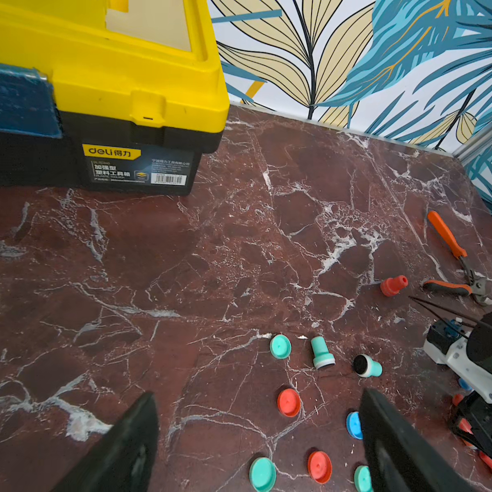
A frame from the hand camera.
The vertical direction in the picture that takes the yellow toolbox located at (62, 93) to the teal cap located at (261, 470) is down.
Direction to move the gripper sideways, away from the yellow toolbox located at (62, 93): right.
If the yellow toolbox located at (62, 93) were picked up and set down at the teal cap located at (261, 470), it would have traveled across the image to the right.
